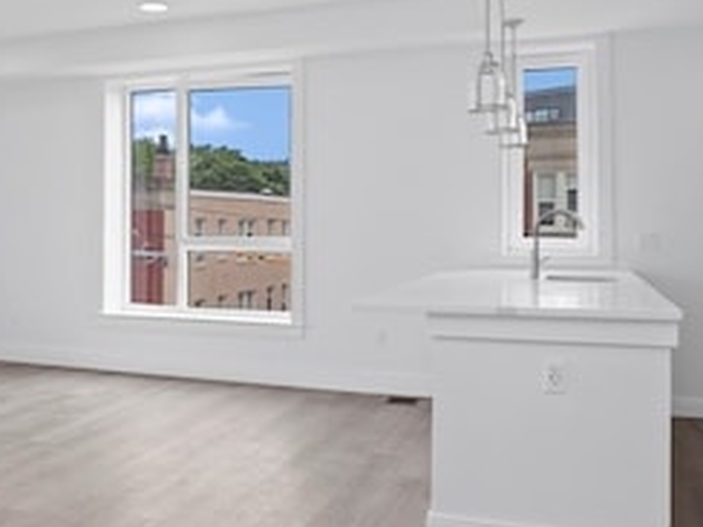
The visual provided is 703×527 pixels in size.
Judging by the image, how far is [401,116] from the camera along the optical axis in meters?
5.73

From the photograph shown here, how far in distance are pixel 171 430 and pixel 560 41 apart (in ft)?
11.2

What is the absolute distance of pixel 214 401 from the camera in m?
5.43

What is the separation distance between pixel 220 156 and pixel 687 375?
11.4 ft

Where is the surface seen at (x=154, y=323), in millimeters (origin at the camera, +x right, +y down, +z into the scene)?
(-1528, 458, 6305)

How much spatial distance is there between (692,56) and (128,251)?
4.22m

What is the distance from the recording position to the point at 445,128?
565cm

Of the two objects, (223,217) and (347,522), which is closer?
(347,522)

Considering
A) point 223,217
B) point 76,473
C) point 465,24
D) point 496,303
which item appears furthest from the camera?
point 223,217

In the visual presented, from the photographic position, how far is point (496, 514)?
3048 mm

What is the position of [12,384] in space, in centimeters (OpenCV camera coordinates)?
(-242, 86, 574)

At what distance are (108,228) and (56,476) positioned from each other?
307cm

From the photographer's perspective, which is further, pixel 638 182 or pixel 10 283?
pixel 10 283

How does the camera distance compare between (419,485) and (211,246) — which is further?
(211,246)

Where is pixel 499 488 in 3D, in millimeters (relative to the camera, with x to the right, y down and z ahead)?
(490, 771, 3049)

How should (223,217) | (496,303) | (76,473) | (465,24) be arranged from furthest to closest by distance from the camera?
(223,217) → (465,24) → (76,473) → (496,303)

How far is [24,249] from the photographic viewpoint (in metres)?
6.62

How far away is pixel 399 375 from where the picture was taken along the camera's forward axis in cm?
577

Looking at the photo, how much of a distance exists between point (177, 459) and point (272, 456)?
473 mm

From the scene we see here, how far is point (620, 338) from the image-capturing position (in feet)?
9.56

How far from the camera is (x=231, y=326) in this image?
6098 millimetres

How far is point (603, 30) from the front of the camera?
5.31 m

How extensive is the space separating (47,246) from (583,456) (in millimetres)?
4893
